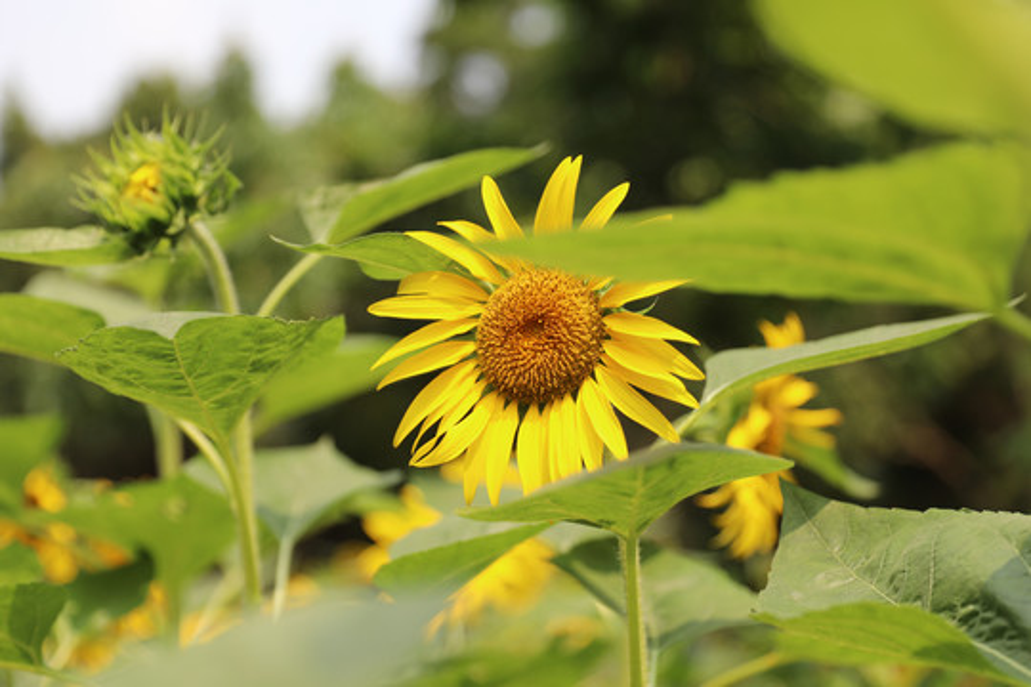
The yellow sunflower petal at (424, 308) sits 53.5 centimeters from the camera.
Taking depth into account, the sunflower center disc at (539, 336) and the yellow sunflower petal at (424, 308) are 4.7 centimeters apart.
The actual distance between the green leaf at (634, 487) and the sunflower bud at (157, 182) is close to 30.3 centimeters.
